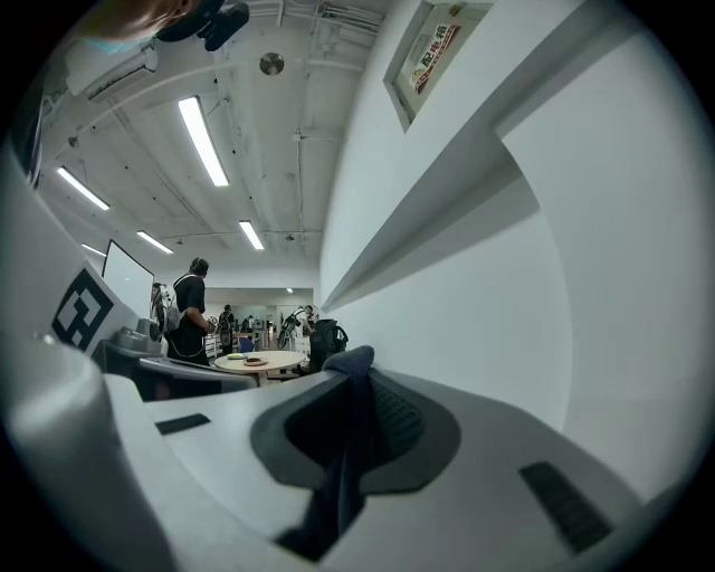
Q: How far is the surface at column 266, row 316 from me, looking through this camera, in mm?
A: Looks like 4822 mm.
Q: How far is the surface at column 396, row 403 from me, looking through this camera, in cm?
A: It's about 7.3 cm away.
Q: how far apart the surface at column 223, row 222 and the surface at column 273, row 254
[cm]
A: Straight line: 162.5 cm.
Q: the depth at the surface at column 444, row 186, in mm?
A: 386 mm or so.
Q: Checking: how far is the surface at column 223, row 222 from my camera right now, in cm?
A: 315.4 cm or so.
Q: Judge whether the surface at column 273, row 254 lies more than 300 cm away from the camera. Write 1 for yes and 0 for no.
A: 1
